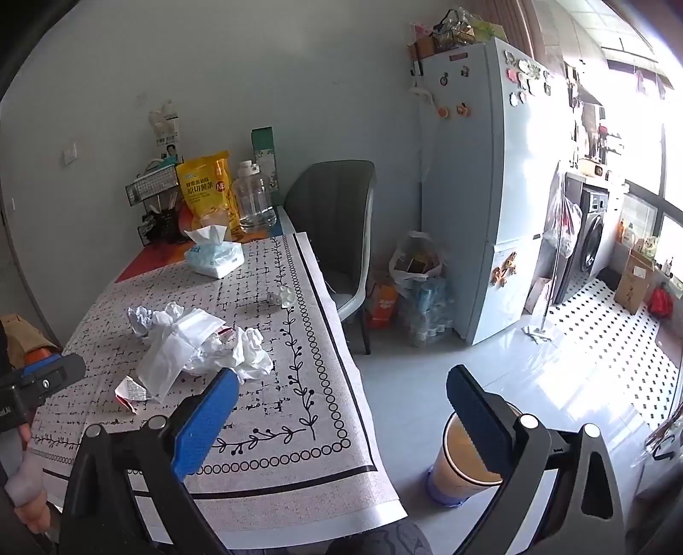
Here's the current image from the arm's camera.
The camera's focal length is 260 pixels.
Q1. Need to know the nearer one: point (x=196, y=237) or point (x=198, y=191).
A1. Point (x=196, y=237).

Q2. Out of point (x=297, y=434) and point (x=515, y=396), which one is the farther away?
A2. Point (x=515, y=396).

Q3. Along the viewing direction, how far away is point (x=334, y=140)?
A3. 105.2 centimetres.

